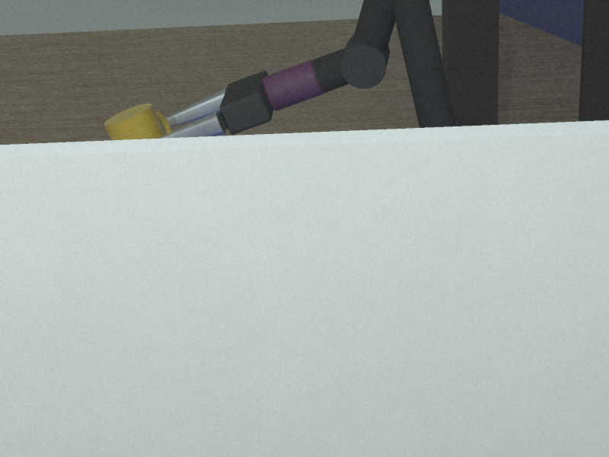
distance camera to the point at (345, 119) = 4.48 metres
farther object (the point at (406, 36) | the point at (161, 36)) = The point at (161, 36)
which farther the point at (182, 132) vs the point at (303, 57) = The point at (303, 57)
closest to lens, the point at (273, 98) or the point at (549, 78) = The point at (273, 98)
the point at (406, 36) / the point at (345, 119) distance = 2.95 metres
